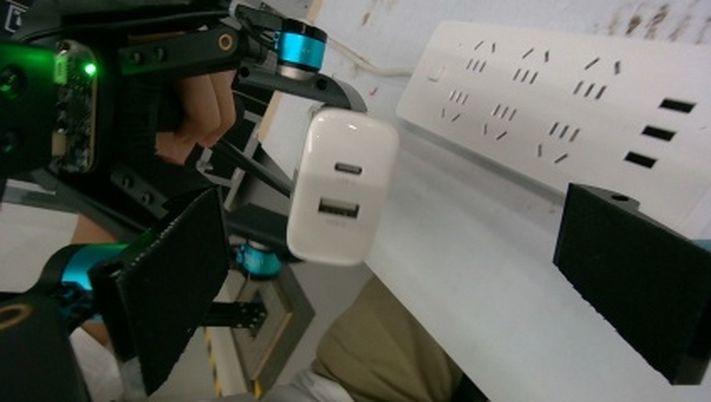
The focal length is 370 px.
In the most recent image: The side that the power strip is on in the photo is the right.
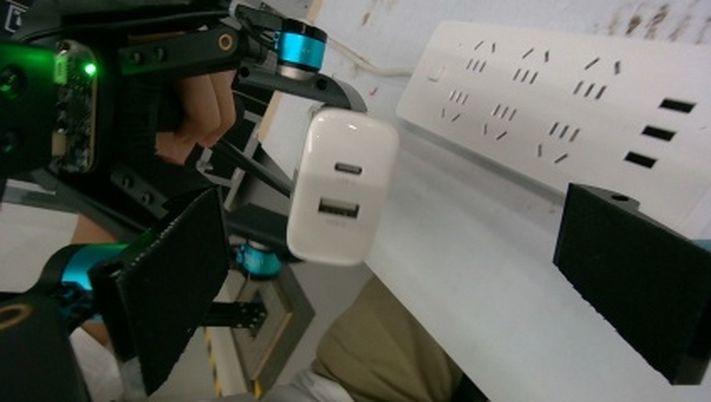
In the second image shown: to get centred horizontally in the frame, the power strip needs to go left.
